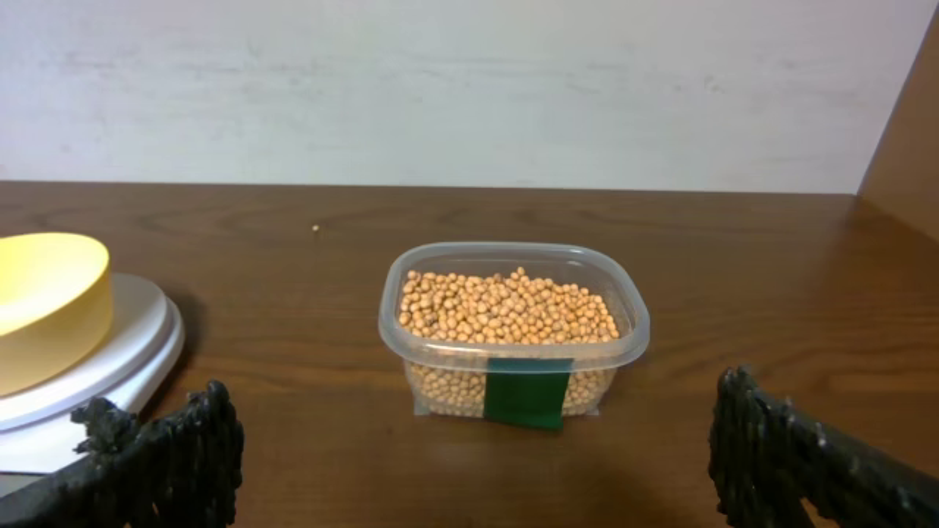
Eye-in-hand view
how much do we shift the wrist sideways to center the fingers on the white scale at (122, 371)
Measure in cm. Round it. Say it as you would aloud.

Left twenty centimetres.

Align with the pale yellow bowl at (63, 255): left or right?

Left.

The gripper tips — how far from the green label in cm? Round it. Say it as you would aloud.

Nineteen centimetres.

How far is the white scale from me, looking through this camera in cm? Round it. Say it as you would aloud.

Twenty-eight centimetres.

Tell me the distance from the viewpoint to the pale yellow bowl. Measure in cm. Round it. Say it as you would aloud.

Thirty-two centimetres.

